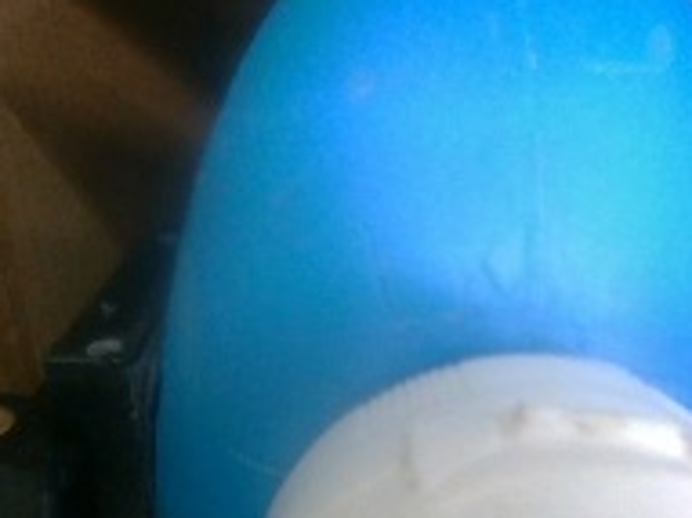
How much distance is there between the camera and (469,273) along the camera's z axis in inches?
2.64

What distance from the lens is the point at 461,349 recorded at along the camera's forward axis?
6.8cm

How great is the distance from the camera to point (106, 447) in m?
0.078

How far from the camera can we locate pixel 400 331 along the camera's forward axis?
68mm

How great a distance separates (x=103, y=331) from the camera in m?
0.080

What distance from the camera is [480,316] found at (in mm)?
67
